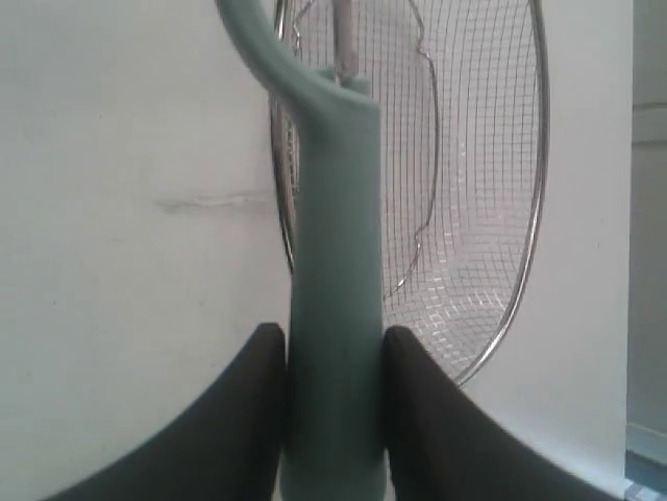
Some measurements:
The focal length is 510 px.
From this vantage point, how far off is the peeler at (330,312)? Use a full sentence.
The peeler at (330,312) sits 10.3 centimeters from the camera.
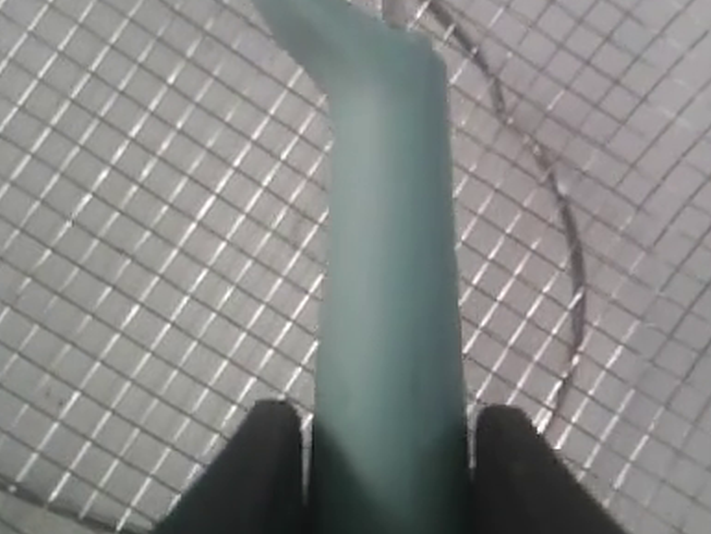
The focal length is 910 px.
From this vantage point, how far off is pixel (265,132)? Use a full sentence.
Pixel (265,132) sits 18.0 centimeters from the camera.
